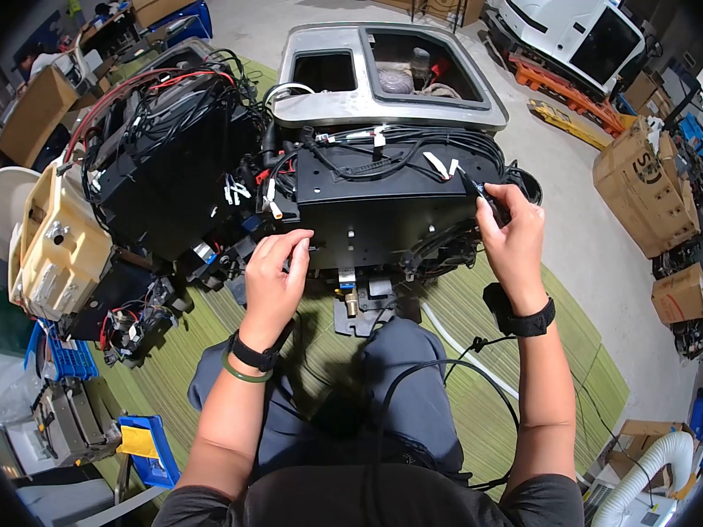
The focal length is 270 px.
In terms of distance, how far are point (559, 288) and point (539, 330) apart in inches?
37.11

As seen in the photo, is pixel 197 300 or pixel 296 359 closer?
pixel 296 359

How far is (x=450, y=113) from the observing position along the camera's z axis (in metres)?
0.351

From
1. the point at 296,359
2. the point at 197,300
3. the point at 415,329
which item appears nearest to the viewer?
the point at 415,329

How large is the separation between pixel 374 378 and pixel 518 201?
1.123 ft

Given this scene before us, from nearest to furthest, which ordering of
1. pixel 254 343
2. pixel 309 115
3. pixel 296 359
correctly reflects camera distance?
pixel 254 343
pixel 309 115
pixel 296 359

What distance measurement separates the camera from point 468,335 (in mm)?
883

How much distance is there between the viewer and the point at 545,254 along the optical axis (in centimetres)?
93.9

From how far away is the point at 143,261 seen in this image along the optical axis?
24.26 inches

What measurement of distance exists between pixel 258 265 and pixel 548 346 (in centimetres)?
32.6

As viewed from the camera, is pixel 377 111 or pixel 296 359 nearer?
pixel 377 111

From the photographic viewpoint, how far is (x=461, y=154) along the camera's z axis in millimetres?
323

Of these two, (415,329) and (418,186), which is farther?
(415,329)

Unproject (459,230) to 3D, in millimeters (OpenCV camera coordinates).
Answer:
(155, -48, 366)

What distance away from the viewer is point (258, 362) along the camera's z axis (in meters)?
0.287

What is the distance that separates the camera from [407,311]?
0.795 metres

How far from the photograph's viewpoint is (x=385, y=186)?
303 mm

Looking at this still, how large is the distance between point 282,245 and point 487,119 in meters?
0.373

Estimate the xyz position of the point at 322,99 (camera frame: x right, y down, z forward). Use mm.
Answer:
(-45, -245, 350)

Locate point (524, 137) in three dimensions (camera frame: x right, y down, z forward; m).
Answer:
(0.862, -0.631, 1.048)

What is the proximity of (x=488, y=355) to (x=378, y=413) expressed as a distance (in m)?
0.629

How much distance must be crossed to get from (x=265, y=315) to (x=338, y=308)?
513 millimetres

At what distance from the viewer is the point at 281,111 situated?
34.0cm
